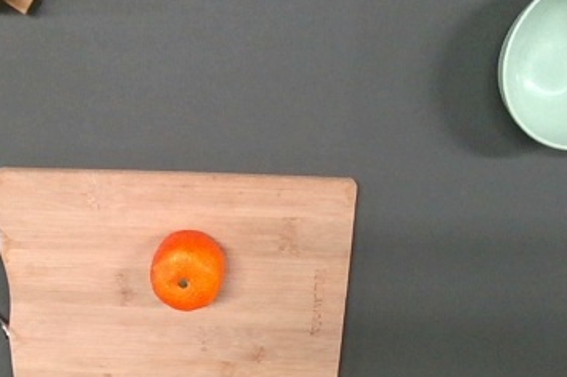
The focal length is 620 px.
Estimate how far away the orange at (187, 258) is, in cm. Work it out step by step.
True span ≈ 7.2 cm
Edges: (187, 230), (187, 310)
Span in the image = 310 − 230 = 80 px
Distance = focal length × true span ÷ span in the image = 620 × 7.2 ÷ 80 = 55.8 cm
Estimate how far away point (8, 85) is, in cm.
54.8
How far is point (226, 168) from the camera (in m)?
0.566
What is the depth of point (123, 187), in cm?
56.5
